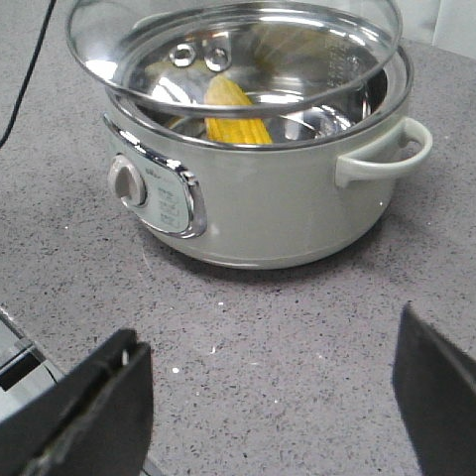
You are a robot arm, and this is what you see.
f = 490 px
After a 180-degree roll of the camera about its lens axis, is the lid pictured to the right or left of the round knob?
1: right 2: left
2

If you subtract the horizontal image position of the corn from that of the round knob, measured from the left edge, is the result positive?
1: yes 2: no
2

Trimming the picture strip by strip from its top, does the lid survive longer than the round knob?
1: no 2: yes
1

